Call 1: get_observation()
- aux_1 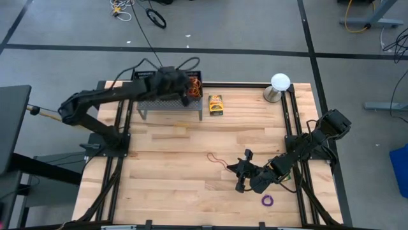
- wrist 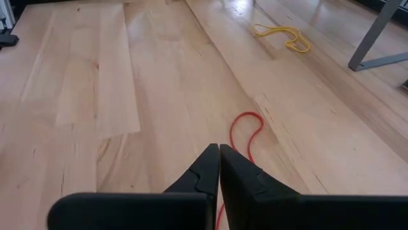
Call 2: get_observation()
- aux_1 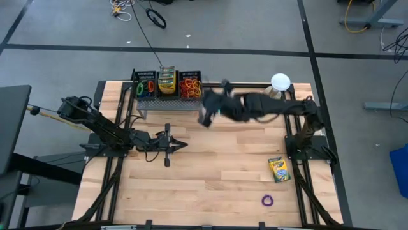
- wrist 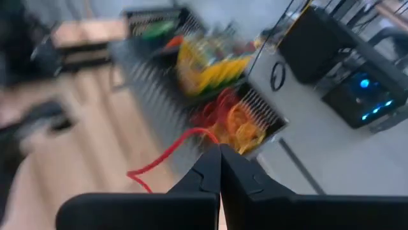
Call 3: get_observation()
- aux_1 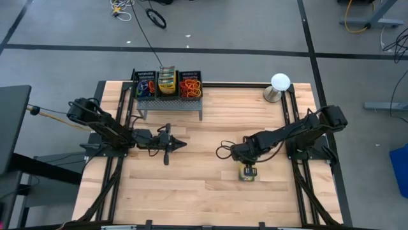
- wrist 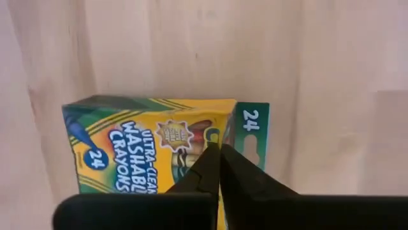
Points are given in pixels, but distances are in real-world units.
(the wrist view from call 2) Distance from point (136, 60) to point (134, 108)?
13.8 cm
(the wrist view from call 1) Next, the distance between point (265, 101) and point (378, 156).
12.8 cm
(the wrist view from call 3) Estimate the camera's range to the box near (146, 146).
11.3 cm
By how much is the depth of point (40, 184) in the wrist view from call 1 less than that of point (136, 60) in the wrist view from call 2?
20.3 cm
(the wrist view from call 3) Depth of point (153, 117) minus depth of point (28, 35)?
-2.5 cm
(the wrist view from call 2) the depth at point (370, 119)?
202.9 cm
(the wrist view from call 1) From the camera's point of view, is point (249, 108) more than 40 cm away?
no
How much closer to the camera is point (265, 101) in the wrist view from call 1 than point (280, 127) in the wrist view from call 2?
9.6 cm
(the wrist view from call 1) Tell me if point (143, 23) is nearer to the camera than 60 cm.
yes
